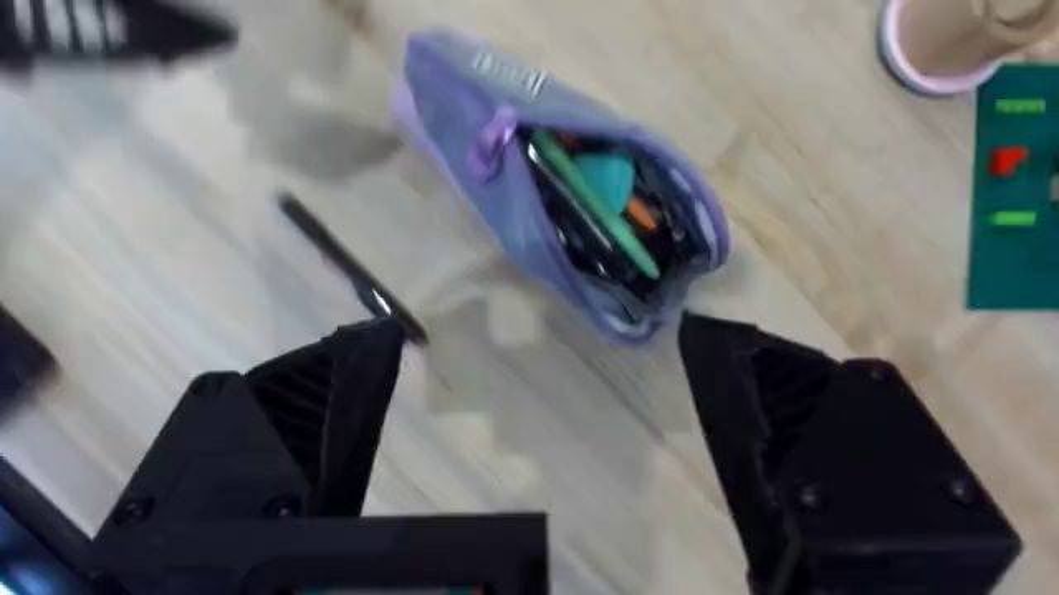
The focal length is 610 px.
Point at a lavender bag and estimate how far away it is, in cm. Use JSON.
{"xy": [472, 98], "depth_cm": 30.2}
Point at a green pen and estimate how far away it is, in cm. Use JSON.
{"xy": [616, 228], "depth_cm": 35.8}
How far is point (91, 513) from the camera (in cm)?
39.3
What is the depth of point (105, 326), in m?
0.388
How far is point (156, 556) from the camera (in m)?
0.098
